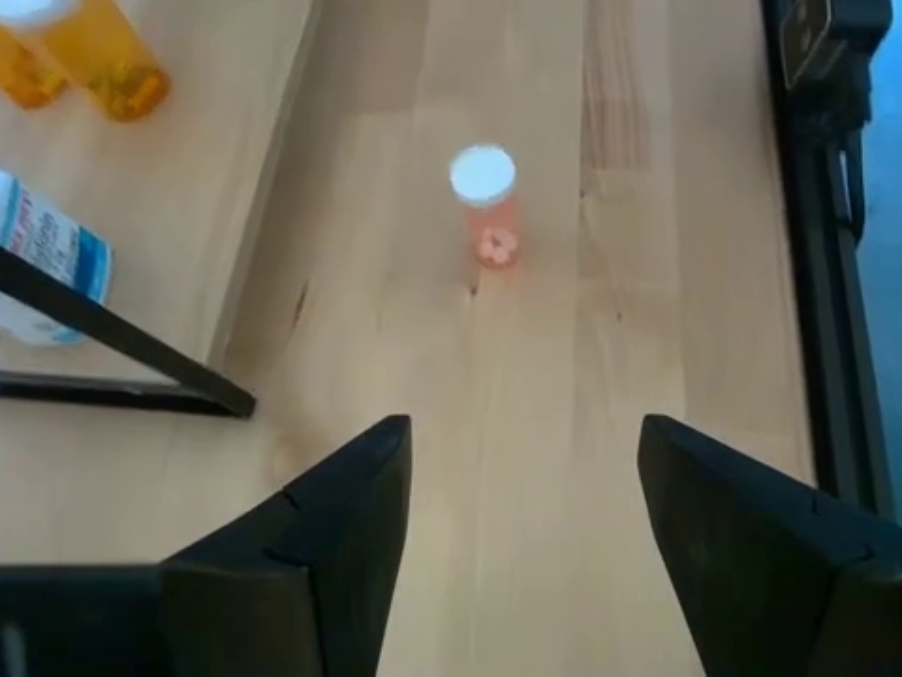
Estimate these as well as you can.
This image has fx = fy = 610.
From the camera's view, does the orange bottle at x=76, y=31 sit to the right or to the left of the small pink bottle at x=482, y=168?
left
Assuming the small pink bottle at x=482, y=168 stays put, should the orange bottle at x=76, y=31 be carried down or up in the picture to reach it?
down
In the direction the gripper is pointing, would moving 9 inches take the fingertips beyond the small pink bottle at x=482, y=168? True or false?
True
